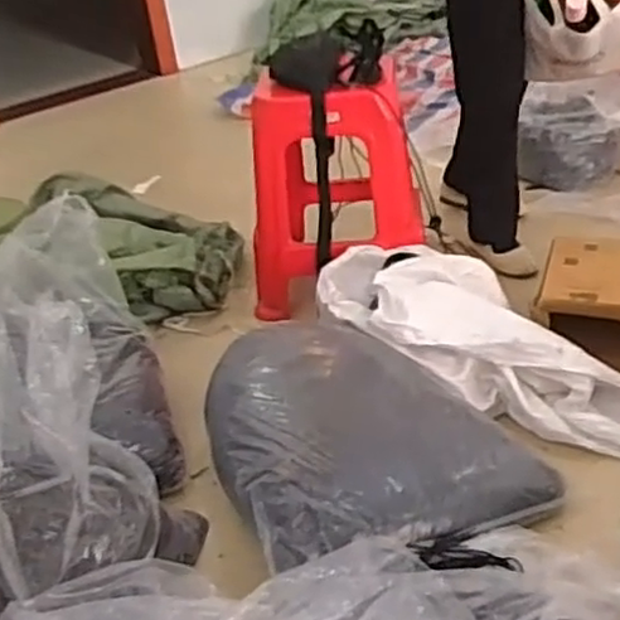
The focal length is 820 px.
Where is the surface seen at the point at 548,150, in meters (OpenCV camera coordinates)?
(0.677, -0.440, 2.394)

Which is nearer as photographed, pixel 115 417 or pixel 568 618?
pixel 568 618

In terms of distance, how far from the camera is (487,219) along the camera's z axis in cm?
206.7

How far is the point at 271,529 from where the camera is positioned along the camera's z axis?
3.639 feet

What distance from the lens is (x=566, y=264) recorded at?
174.8cm

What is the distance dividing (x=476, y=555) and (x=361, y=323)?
1.760ft

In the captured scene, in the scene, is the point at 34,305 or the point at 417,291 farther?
the point at 417,291

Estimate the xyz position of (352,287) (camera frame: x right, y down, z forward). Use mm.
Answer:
(91, -41, 1767)

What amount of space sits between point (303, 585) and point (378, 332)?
0.593 metres

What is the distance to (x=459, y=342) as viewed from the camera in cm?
147.4

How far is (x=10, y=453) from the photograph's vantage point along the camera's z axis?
1.164m

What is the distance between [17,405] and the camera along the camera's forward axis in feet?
3.848

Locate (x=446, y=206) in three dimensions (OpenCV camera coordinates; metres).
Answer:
(0.362, -0.265, 2.215)

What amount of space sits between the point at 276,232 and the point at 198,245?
28.3 centimetres

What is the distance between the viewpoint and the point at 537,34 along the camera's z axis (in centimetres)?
186.6

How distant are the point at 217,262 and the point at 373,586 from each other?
3.910 feet

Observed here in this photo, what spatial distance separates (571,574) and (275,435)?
481 mm

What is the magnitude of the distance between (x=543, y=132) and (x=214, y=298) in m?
1.085

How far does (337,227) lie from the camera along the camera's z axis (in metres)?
2.419

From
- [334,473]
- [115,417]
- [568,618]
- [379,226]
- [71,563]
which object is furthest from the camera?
[379,226]

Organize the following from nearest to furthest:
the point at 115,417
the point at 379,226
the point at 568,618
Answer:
1. the point at 568,618
2. the point at 115,417
3. the point at 379,226

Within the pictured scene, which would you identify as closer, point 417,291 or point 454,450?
point 454,450

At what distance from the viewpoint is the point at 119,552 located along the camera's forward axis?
109.1 centimetres
